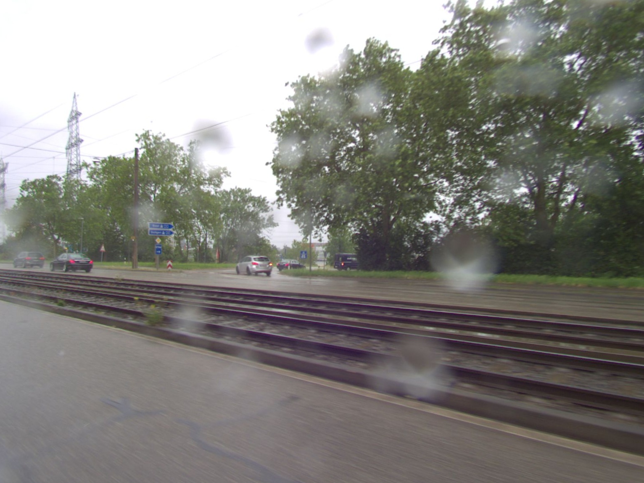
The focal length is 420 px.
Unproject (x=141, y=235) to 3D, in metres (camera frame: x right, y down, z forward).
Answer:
(-20.57, -0.69, 46.20)

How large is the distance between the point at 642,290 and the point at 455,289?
757cm

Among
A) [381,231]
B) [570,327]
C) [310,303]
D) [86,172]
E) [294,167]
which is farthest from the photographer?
[86,172]

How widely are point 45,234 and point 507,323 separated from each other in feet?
234

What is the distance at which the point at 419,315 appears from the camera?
9.98 metres

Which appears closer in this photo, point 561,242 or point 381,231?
point 561,242

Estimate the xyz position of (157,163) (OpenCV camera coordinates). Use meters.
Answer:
(-18.69, -8.59, 46.16)

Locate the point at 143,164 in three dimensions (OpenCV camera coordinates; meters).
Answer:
(-19.14, -8.05, 43.45)

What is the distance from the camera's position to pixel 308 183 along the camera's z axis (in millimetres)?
28756

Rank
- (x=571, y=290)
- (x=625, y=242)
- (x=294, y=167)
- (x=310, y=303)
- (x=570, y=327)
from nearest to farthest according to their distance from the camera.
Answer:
(x=570, y=327), (x=310, y=303), (x=571, y=290), (x=625, y=242), (x=294, y=167)

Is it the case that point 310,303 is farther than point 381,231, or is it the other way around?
point 381,231

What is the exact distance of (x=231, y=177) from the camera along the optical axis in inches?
1954

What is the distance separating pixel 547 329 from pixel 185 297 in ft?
32.6

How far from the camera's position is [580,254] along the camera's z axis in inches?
986

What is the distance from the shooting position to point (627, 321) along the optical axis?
334 inches

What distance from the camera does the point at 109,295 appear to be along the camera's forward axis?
14.3 m

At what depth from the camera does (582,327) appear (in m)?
8.16

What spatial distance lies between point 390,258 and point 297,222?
9719 millimetres

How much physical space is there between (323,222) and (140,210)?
20.1 m

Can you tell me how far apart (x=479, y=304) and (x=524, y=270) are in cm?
1661

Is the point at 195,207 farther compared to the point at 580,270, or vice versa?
the point at 195,207

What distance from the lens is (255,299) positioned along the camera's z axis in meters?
13.2

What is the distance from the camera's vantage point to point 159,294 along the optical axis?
13925 mm
